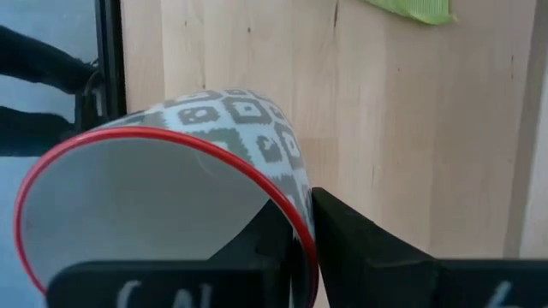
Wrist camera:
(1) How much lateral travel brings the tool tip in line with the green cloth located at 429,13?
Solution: Right by 13.8 cm
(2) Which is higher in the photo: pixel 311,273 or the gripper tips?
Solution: The gripper tips
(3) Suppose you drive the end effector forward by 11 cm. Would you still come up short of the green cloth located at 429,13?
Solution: Yep
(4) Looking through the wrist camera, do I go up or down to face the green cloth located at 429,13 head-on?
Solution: Up
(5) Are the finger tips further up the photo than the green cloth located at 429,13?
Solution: Nope
